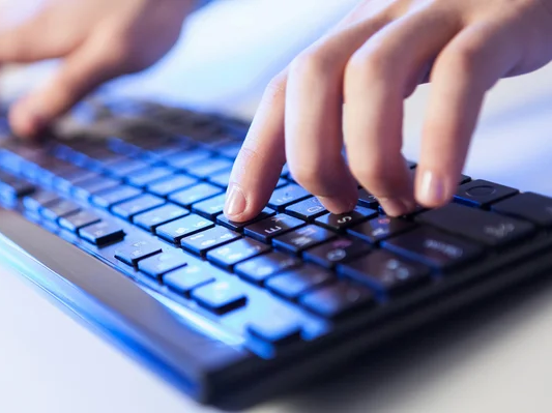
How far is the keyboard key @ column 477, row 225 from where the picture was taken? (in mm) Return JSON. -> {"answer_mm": 273}
